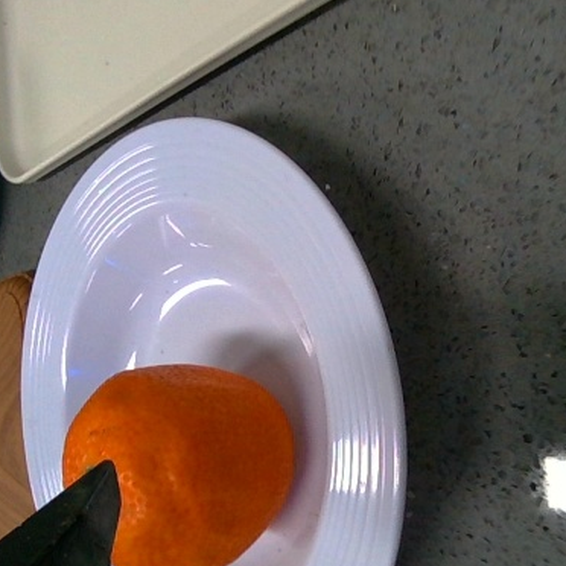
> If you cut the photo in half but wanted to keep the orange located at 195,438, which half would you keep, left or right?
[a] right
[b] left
b
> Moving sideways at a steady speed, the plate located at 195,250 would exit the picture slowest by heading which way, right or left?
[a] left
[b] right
b
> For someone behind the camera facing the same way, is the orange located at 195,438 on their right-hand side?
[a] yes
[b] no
b
